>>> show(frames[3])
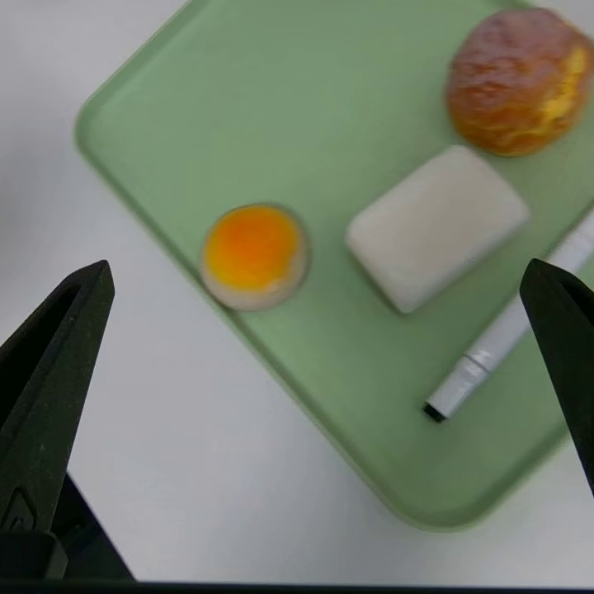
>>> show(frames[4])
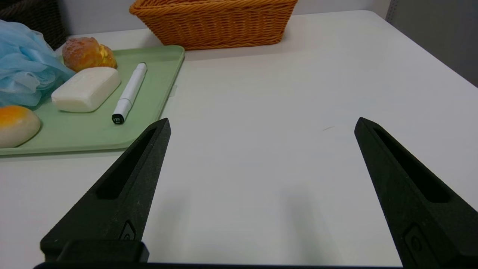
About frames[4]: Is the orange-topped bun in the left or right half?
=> Left
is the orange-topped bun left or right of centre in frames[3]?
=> Right
